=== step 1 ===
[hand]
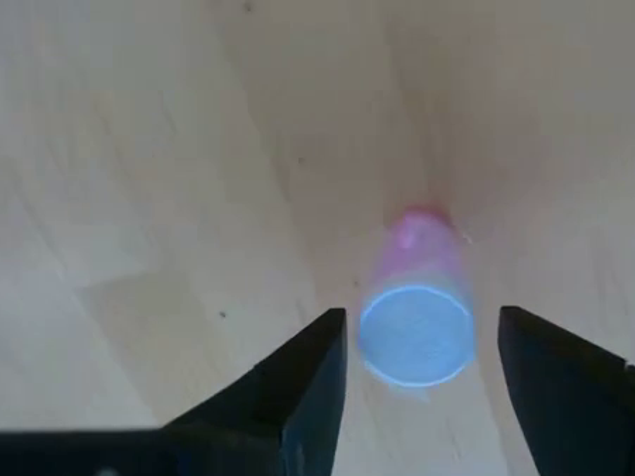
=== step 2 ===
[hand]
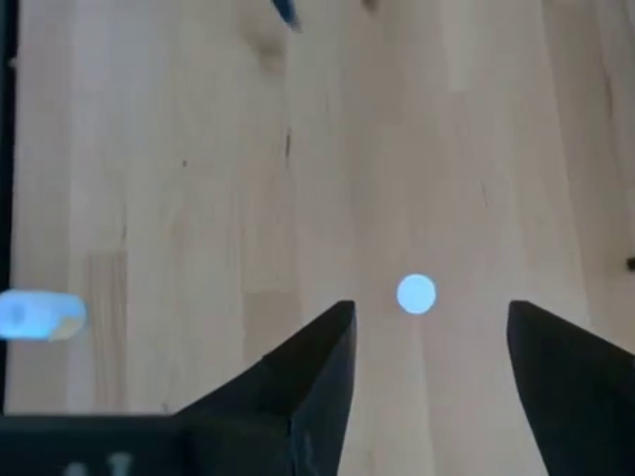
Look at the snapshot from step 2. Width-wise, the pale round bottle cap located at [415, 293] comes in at 0.034 m.
